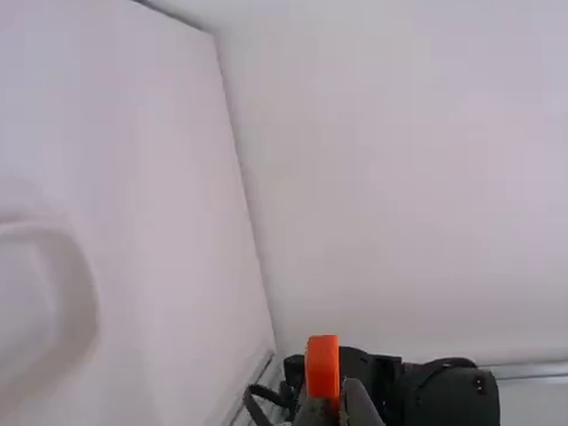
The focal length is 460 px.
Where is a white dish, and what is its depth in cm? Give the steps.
Location: (23, 304)
Opposite edges: (23, 222), (23, 402)
Span in the image = 402 − 222 = 180 px
Real span ≈ 14.9 cm
Depth = focal length × real span / span in the image = 460 × 14.9 / 180 = 38.1 cm
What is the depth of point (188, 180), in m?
0.75
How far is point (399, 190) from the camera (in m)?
0.92
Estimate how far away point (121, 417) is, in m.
0.52
